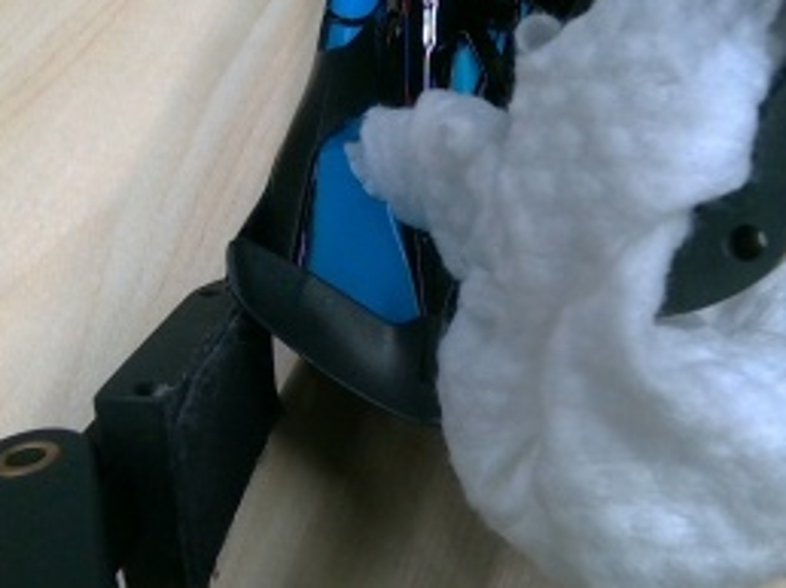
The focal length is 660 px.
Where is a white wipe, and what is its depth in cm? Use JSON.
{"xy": [677, 461], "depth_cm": 5.3}
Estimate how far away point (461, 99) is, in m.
0.067
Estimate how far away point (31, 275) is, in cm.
11.5
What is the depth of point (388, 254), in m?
0.076
